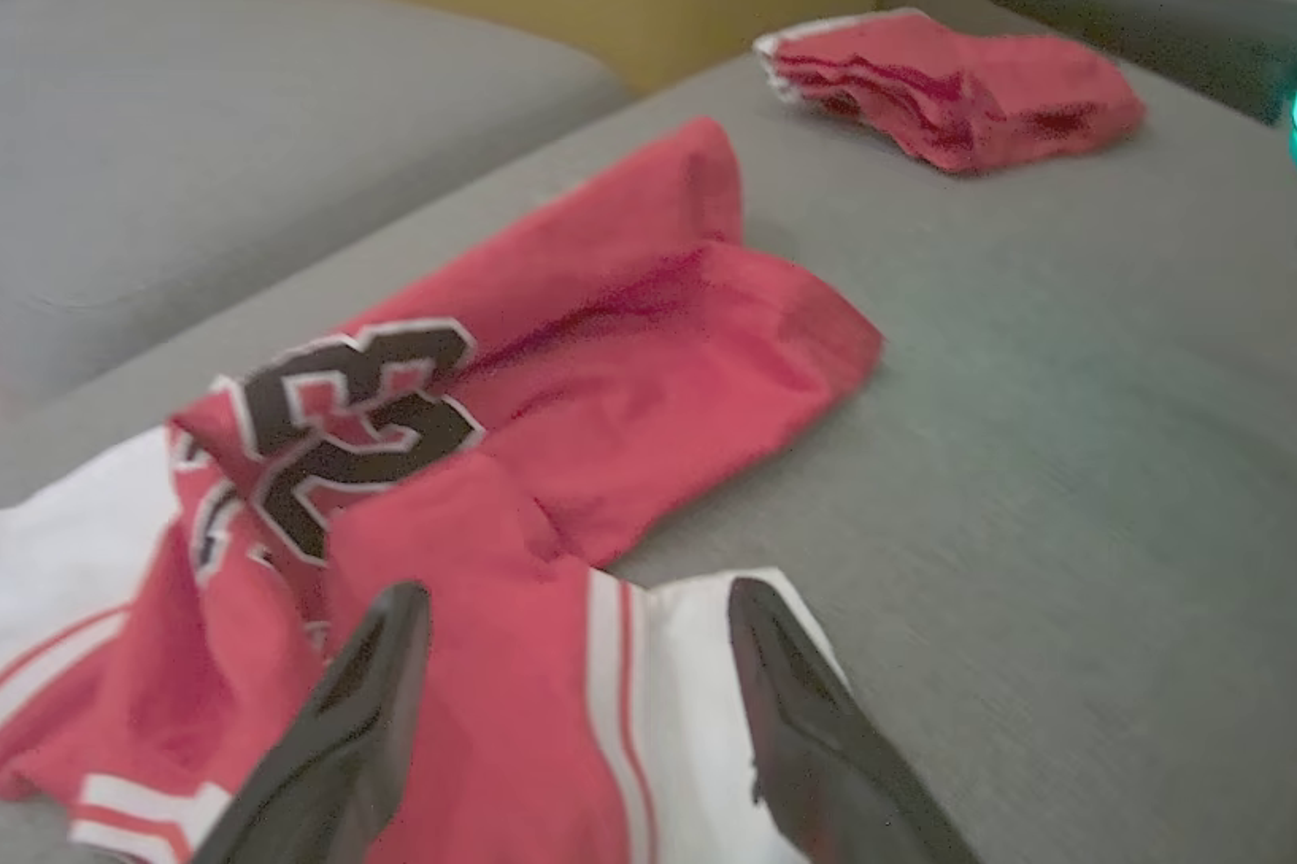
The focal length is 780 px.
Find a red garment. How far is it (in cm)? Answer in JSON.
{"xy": [988, 100], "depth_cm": 39.3}
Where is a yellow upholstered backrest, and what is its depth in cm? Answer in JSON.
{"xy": [656, 2], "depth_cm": 70.4}
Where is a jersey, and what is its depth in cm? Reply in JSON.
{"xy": [324, 474], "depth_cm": 26.1}
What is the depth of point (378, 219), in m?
0.60
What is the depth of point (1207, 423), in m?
0.29
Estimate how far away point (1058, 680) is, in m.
0.23
